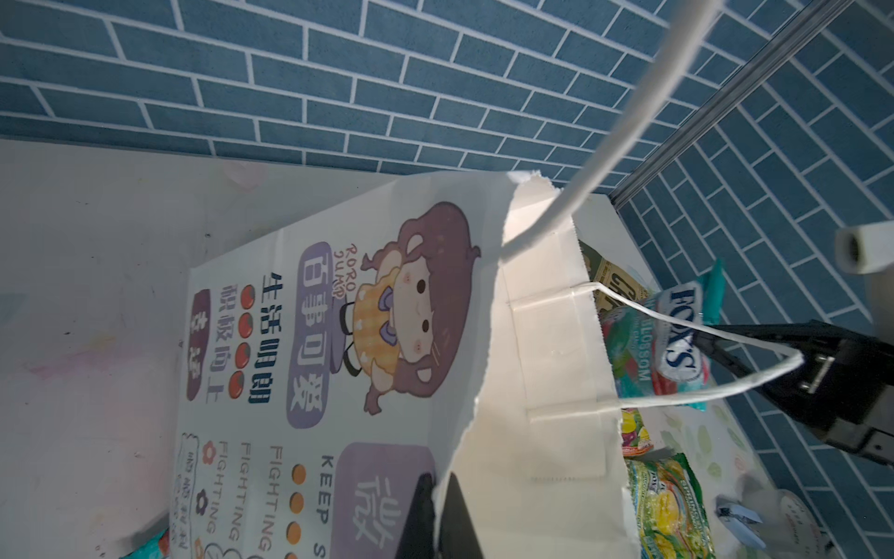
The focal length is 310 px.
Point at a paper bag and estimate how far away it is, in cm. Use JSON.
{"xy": [355, 323], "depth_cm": 14.5}
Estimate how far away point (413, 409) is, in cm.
11.2
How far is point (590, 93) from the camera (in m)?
0.540
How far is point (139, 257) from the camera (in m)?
0.354
